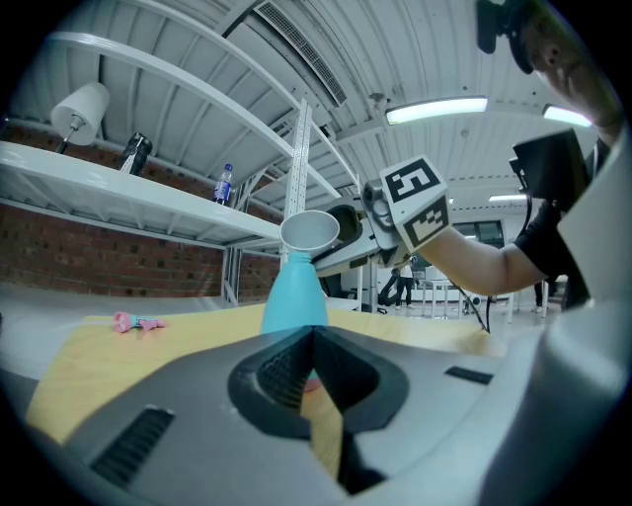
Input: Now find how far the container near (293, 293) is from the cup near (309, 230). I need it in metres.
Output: My estimate is 0.110m.
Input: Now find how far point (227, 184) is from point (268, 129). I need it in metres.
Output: My estimate is 0.290m.
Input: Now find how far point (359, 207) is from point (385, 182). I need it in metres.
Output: My estimate is 0.054m.
